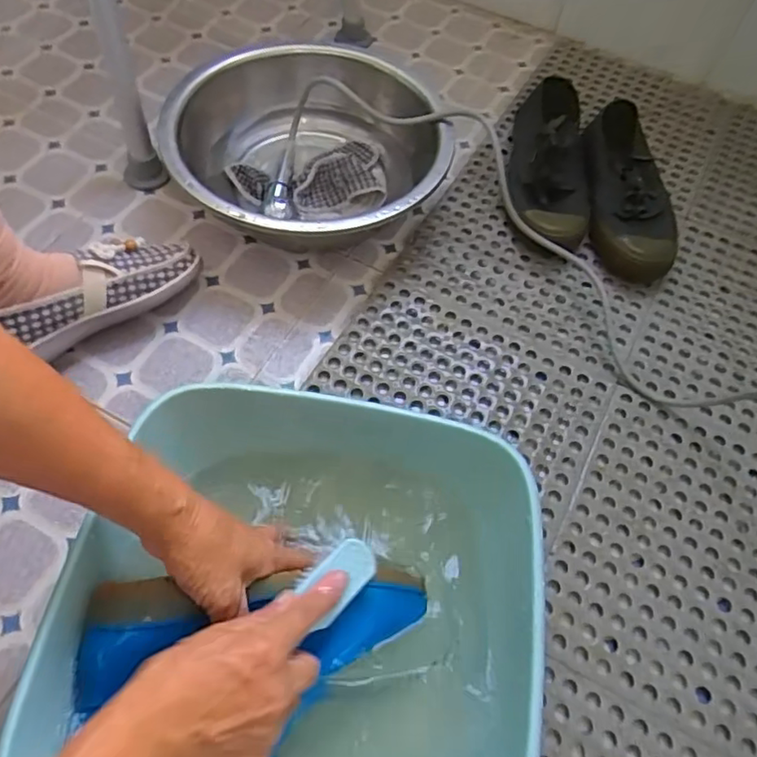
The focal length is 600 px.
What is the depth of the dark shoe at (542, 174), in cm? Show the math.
Opposite edges: (552, 75), (571, 251)
Physical size across the view ≈ 21.9 cm
Apparent size = √((571 − 552)² + (251 − 75)²) = 177 px
Depth = focal length × physical size / apparent size = 600 × 21.9 / 177 = 74.2 cm
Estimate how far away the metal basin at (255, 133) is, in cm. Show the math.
Opposite edges: (157, 146), (455, 146)
Physical size across the view ≈ 35.1 cm
Apparent size = 455 − 157 = 298 px
Depth = focal length × physical size / apparent size = 600 × 35.1 / 298 = 70.7 cm
